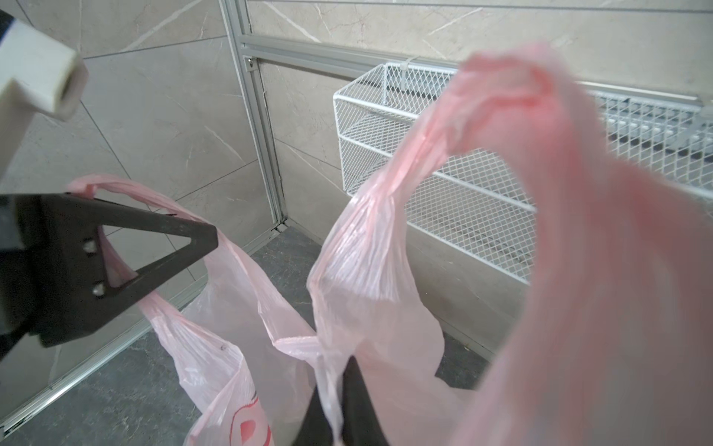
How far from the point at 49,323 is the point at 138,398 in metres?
0.459

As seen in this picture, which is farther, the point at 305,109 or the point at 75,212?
the point at 305,109

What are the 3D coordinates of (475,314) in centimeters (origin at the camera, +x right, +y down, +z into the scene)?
(25.2, 16.2, 47.0)

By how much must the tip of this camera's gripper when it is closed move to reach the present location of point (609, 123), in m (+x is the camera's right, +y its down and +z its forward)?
(0.245, -0.135, 0.133)

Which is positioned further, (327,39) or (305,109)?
(305,109)

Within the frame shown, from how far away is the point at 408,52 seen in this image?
1.067ft

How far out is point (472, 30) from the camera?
0.271 meters

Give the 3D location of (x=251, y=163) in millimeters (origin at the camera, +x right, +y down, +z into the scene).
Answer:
(-235, -143, 646)

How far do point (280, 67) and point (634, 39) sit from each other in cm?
48.1

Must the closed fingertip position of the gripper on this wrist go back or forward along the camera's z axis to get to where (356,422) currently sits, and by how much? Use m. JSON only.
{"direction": "back", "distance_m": 0.033}

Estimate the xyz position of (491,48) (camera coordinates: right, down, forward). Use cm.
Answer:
(16.0, -17.5, 26.6)

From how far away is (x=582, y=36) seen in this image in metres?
0.221

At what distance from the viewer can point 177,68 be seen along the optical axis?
457 mm

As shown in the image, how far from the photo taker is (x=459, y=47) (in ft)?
0.932

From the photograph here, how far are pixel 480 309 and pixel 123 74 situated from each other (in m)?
0.717

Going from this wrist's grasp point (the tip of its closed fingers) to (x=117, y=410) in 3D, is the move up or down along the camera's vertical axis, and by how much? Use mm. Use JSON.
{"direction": "down", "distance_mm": 253}

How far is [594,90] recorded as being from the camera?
0.759 feet

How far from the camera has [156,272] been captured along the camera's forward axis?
0.149m

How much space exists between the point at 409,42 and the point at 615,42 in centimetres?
19.5

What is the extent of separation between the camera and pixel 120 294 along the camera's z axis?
13.5cm

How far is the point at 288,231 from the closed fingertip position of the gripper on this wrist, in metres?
0.643

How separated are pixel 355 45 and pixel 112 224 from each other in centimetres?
36.9

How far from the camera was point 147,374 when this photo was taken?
46.7 cm

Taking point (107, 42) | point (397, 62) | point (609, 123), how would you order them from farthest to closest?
point (107, 42) → point (397, 62) → point (609, 123)

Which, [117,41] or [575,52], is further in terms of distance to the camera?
[117,41]

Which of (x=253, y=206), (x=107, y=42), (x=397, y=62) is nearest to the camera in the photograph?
(x=397, y=62)

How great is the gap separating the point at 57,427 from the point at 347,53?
73.5cm
